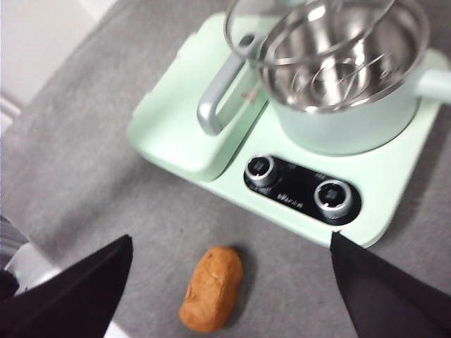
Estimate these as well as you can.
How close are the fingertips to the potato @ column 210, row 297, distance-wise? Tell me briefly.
The fingertips are 24 centimeters from the potato @ column 210, row 297.
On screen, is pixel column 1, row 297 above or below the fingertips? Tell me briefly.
In the 2D image, pixel column 1, row 297 is below the fingertips.
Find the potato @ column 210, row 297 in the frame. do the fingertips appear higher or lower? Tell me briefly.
The fingertips are higher in the frame.
